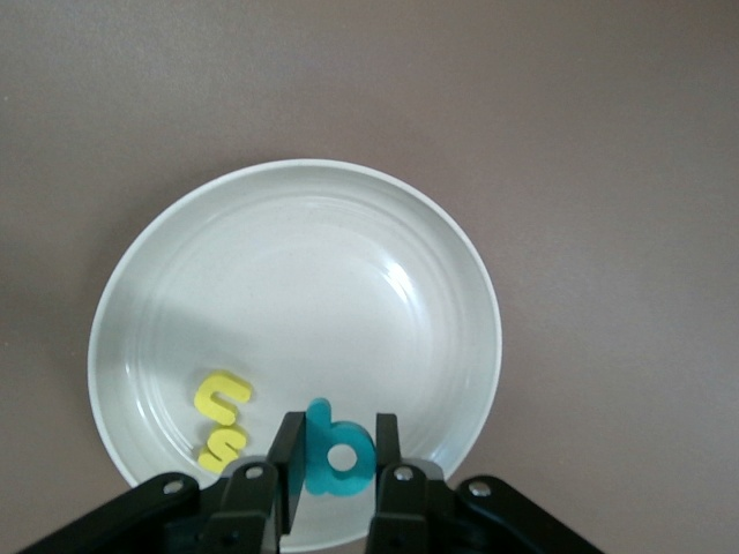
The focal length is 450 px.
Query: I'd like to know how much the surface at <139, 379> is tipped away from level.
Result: 30 deg
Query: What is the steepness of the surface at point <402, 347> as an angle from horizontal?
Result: 2 deg
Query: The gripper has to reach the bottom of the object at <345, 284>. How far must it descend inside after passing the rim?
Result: 1 inch
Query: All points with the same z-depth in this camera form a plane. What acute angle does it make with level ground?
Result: 16 deg
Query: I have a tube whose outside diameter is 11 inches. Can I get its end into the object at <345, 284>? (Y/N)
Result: N
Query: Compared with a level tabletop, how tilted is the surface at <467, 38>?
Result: 0 deg
